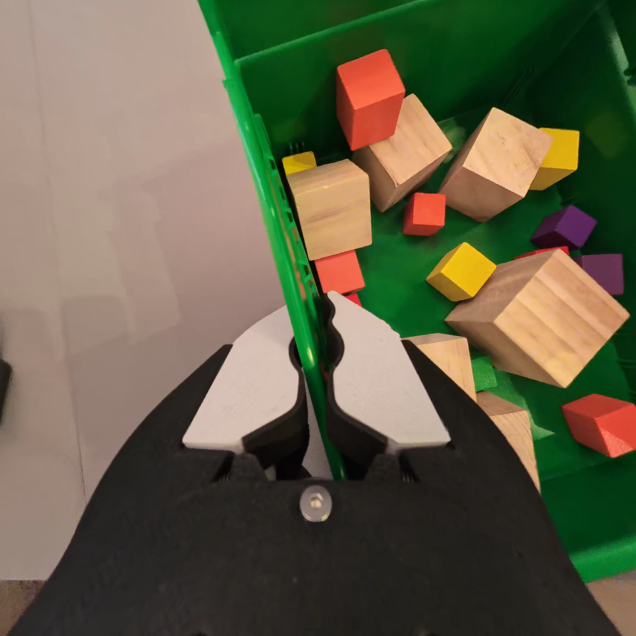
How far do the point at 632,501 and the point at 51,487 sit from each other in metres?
0.44

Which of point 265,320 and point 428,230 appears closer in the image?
point 265,320

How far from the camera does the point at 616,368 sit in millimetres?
182

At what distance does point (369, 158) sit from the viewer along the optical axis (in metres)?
0.16

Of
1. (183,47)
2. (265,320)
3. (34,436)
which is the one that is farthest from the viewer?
(34,436)

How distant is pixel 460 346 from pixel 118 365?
0.28 meters

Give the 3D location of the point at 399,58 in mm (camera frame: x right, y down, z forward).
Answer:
(41, -132, 135)

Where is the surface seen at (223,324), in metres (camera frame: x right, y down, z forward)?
(-0.080, 0.005, 0.227)

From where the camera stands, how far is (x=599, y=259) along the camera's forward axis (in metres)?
0.16

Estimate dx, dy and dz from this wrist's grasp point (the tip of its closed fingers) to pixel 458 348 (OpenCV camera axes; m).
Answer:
(0.077, 0.027, 0.004)

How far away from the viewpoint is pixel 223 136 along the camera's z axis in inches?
8.87

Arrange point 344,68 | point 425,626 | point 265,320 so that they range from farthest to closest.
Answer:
point 344,68, point 265,320, point 425,626

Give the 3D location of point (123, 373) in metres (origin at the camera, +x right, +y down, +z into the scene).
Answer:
(-0.175, 0.050, 0.240)

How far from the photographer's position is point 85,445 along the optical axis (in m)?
0.24

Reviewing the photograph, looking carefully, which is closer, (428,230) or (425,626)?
(425,626)

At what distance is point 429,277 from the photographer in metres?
0.18

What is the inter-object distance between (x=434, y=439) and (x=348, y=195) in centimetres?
12.1

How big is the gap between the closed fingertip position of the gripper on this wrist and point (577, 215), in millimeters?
172

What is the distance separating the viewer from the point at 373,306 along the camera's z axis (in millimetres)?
185

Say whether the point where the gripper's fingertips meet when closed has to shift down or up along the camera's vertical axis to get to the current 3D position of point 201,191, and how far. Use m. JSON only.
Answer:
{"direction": "up", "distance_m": 0.098}

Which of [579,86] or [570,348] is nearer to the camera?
[570,348]

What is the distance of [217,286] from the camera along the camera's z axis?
0.23 metres

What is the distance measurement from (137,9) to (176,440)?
0.37 metres

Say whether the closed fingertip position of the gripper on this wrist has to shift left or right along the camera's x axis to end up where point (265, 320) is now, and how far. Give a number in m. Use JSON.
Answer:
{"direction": "left", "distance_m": 0.021}

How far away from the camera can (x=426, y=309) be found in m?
0.18

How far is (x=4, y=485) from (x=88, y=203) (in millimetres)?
282

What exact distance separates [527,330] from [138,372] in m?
0.29
